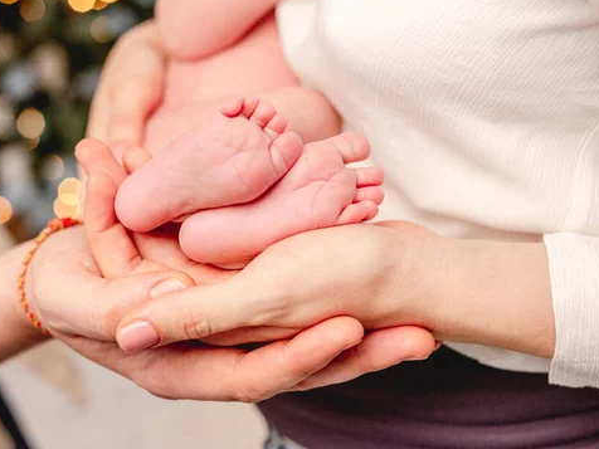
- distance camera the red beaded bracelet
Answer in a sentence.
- The picture puts the red beaded bracelet at a depth of 0.432 meters.
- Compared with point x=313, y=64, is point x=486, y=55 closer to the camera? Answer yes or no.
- Yes
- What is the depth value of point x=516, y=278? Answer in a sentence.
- The distance between the lens and point x=516, y=278 is 0.368 meters.
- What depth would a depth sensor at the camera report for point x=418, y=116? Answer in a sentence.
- In this image, the depth of point x=418, y=116 is roughly 0.390 meters.
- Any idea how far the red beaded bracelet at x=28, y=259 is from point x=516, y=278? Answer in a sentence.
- The red beaded bracelet at x=28, y=259 and point x=516, y=278 sit about 0.207 meters from each other.
